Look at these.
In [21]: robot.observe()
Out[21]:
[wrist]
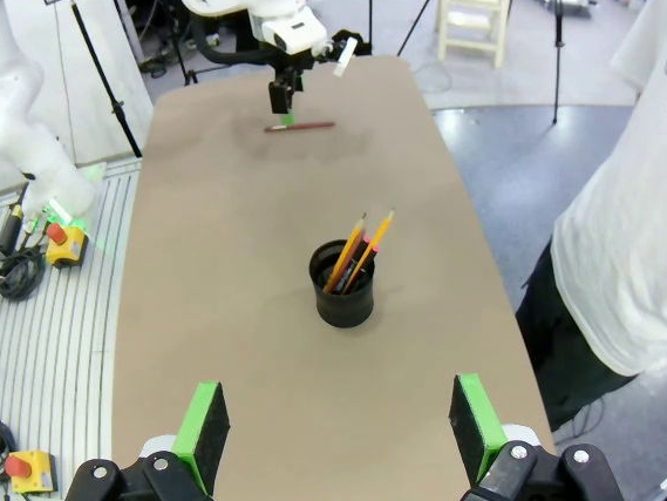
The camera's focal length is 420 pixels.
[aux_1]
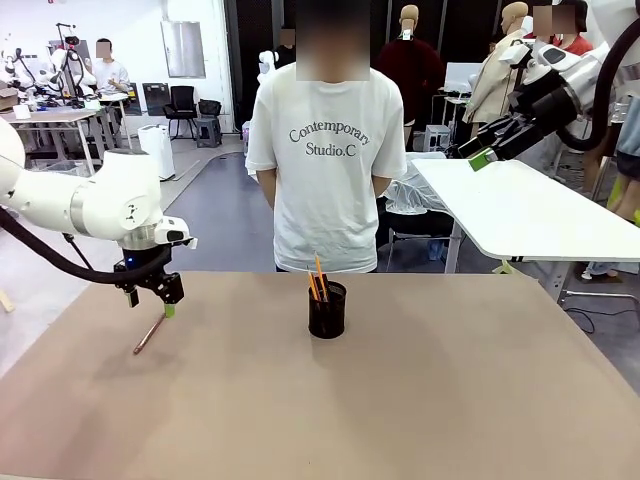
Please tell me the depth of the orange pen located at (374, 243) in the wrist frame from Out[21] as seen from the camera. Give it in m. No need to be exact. 0.5
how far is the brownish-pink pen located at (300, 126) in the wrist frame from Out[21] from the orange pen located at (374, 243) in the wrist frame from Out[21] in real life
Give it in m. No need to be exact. 0.4
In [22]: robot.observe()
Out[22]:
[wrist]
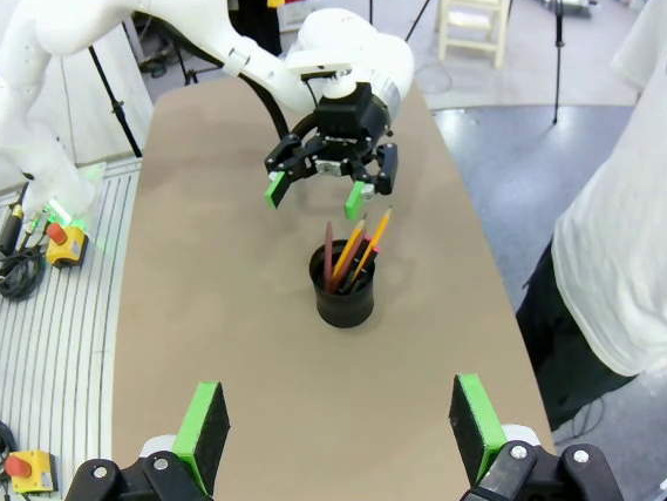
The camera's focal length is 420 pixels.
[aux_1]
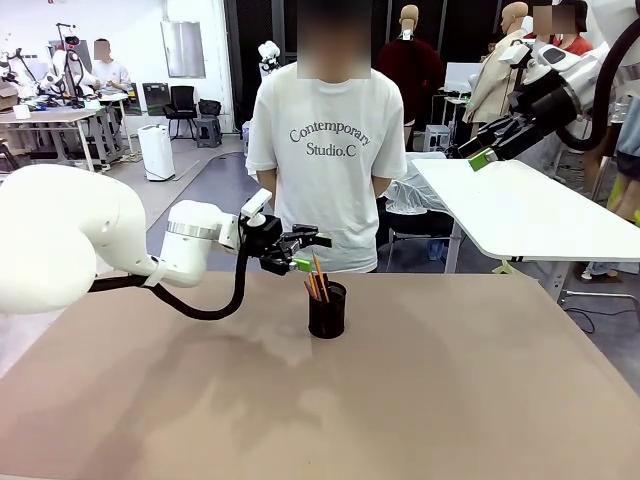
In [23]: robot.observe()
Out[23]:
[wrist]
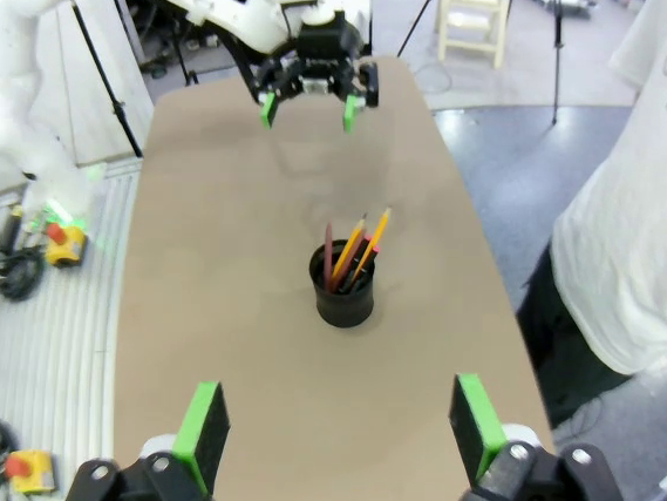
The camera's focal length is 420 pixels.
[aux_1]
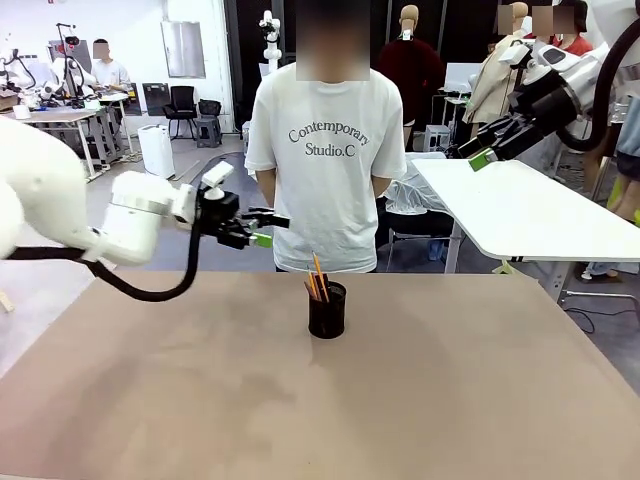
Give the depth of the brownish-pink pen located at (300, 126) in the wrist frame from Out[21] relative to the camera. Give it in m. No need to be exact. 0.8
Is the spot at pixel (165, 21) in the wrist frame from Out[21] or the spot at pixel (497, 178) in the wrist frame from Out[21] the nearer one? spot at pixel (497, 178) in the wrist frame from Out[21]
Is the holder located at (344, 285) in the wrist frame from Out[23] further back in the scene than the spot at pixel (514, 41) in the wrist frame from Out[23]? No.
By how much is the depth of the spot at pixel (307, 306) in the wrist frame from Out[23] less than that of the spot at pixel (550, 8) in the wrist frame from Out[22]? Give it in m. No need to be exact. 2.5
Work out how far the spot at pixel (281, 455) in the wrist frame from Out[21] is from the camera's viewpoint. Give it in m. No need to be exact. 0.5
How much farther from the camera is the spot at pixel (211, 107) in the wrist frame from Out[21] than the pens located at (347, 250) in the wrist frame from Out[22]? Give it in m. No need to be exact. 0.4
